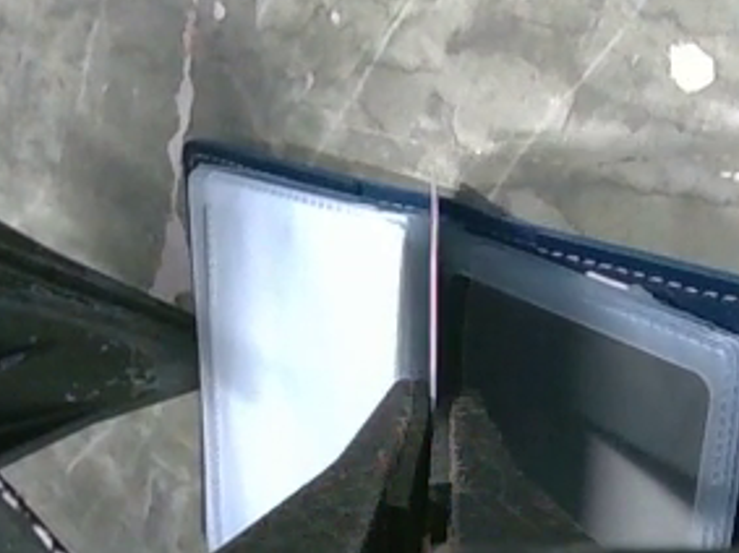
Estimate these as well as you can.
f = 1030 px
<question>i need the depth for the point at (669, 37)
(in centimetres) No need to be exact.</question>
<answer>15cm</answer>
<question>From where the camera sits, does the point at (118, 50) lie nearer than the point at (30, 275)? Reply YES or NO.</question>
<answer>NO</answer>
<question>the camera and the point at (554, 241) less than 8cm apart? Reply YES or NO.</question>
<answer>NO</answer>
